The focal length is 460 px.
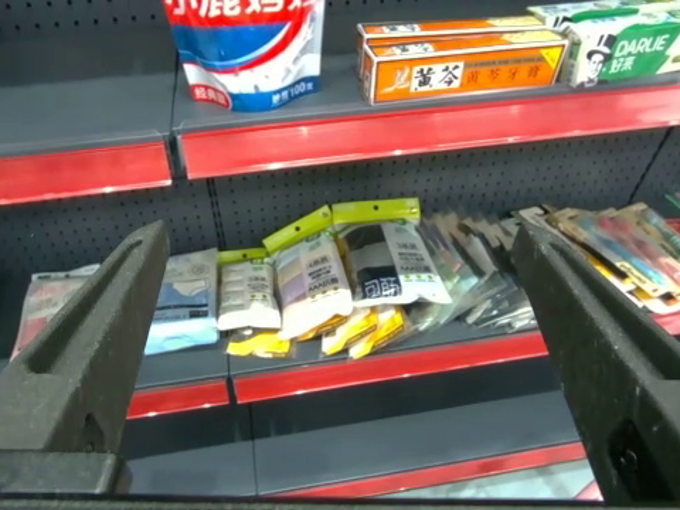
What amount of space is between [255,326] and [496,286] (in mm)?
382

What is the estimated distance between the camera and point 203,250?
85.3 cm

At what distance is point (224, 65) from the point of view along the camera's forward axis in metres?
0.405

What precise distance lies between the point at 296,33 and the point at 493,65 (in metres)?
0.184

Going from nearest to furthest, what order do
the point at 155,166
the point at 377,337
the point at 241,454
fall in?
the point at 155,166, the point at 377,337, the point at 241,454

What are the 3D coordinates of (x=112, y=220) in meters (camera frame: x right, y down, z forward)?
(-0.393, -0.059, 0.778)

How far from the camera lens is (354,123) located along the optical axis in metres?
0.431

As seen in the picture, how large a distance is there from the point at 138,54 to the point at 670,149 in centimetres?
99.2

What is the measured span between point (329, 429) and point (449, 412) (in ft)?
0.878

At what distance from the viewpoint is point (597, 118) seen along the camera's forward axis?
48.9 centimetres

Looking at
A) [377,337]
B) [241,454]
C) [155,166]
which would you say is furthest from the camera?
[241,454]

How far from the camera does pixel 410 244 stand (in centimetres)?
77.3

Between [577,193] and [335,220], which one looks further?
[577,193]

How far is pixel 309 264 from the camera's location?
76.4 cm

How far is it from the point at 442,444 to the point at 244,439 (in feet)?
1.376

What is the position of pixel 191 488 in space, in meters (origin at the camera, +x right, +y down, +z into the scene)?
(-0.299, 0.466, 0.918)

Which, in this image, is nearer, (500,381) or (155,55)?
(155,55)

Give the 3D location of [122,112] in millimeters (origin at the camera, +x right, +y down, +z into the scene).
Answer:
(-209, -136, 433)

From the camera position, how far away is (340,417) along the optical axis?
1023 mm

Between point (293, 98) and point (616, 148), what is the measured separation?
0.759 metres

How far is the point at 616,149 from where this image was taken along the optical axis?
94.6 cm

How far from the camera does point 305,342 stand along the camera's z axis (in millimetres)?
733

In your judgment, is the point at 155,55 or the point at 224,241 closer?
the point at 155,55
